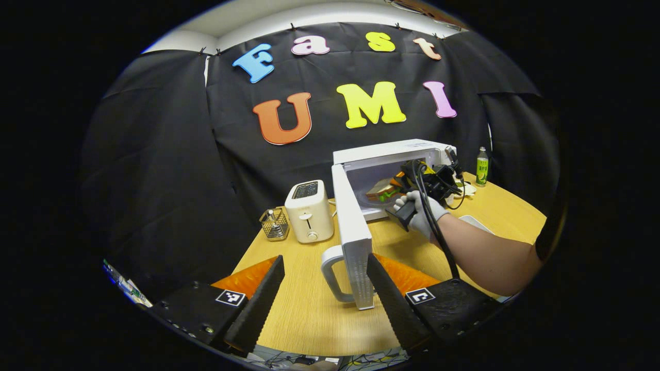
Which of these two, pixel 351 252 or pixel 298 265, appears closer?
pixel 351 252

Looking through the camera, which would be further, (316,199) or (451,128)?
(451,128)

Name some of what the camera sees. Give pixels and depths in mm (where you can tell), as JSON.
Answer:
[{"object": "small wire holder", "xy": [273, 224]}, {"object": "handle", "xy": [330, 273]}, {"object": "table", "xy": [309, 314]}, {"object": "white tray", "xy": [477, 223]}, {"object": "white toaster", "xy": [309, 211], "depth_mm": 442}, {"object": "white microwave", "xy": [392, 154], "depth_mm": 435}]

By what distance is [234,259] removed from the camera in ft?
2.29

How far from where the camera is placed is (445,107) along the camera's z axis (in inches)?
26.87

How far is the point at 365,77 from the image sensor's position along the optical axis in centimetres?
67.1

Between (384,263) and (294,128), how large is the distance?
76.7cm

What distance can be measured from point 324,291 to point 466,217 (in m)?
0.46

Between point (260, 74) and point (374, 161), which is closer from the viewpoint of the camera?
point (374, 161)

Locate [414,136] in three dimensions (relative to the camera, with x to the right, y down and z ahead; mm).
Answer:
(466, -320, 769)

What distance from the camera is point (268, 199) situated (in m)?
0.84

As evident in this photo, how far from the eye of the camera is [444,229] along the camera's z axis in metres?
0.19

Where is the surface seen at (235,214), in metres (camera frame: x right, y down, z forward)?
(-0.498, 0.157, 0.762)

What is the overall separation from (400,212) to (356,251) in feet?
0.58

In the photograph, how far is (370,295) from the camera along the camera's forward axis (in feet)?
0.62

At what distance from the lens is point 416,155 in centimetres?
43.8

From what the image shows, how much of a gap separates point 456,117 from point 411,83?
0.37 meters

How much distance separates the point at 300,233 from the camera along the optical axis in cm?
46.9
